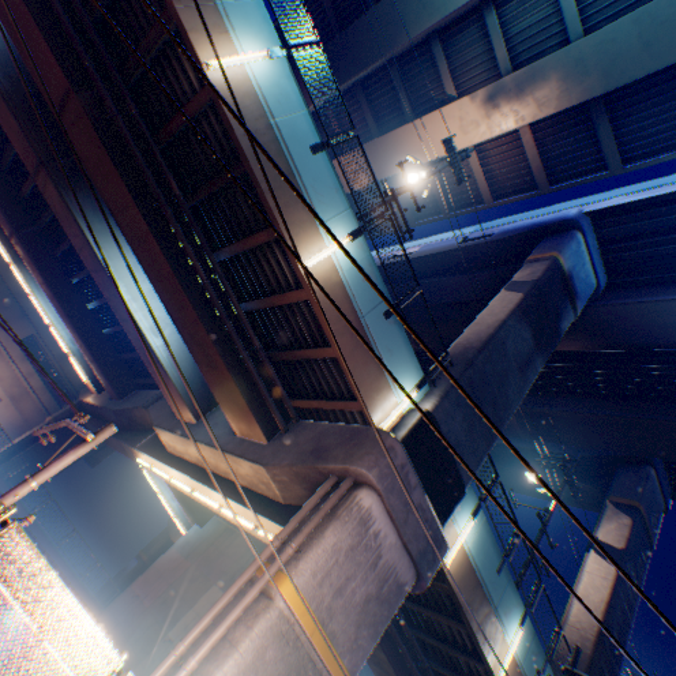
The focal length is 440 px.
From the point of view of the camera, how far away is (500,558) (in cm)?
1618

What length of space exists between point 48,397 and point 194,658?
41909 mm

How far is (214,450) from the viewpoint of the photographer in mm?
15434

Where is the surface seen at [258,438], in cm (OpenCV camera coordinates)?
(-265, 322, 1444)

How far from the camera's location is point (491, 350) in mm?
15219

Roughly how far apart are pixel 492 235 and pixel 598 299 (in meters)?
6.00

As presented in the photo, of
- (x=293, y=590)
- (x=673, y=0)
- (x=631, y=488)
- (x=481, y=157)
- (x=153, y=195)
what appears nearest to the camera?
(x=293, y=590)

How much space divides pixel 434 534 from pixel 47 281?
937 inches

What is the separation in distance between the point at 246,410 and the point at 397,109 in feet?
60.4

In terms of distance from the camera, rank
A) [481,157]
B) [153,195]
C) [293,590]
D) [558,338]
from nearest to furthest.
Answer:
[293,590], [153,195], [558,338], [481,157]

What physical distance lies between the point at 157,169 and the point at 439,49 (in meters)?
15.5

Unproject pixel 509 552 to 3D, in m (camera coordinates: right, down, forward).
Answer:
(5.91, 7.41, 16.30)

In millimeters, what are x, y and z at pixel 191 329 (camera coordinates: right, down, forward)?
(-4602, -312, 13392)

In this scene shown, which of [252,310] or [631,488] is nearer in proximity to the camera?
[252,310]

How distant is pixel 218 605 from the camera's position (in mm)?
9414

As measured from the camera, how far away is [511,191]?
22.0 metres

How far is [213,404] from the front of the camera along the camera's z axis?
18.6 m

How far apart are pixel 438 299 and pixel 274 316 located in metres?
15.8

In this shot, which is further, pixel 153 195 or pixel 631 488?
pixel 631 488

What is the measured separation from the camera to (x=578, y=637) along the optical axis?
19847mm

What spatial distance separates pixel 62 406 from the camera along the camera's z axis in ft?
141

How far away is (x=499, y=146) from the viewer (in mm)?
20982

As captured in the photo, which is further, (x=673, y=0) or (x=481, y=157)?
(x=481, y=157)
